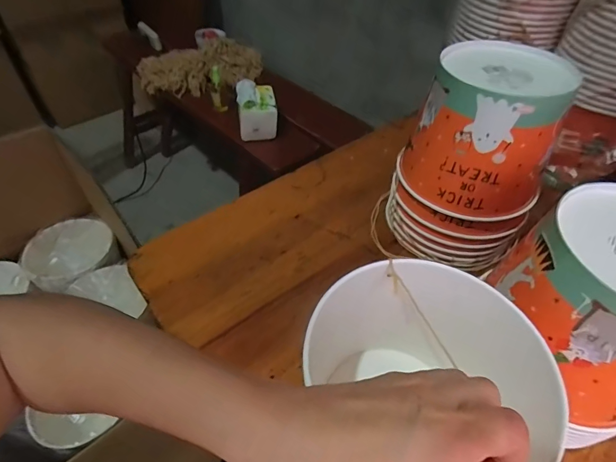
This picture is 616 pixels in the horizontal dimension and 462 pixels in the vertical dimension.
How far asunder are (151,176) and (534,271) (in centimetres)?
149.6

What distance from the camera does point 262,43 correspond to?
1536mm

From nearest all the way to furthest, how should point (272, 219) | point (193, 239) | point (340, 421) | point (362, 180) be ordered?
point (340, 421)
point (193, 239)
point (272, 219)
point (362, 180)

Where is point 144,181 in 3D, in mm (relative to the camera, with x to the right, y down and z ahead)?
(-653, -198, 1494)

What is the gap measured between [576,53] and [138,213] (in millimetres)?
1415

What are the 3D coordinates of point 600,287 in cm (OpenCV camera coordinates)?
(18.5, 3.6, 23.6)

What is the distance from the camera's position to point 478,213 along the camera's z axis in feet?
1.343

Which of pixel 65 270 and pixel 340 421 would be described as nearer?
pixel 340 421

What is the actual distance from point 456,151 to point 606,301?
193 mm

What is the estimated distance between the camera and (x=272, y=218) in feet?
1.674

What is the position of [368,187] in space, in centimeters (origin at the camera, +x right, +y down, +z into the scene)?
(9.1, -6.5, 56.0)

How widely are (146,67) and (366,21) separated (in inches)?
26.83

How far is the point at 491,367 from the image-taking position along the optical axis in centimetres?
26.7

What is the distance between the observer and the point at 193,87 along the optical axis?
110.2cm

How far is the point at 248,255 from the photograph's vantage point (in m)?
0.462

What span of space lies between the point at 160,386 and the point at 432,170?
0.329 meters

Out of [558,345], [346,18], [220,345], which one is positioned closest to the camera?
[558,345]

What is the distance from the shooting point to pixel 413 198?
448 mm

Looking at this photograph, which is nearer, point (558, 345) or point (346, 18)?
point (558, 345)

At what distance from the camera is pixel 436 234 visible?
1.487ft

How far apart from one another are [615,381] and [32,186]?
2.997 feet

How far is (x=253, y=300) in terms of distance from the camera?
1.409ft

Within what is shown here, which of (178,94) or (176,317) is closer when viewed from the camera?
(176,317)
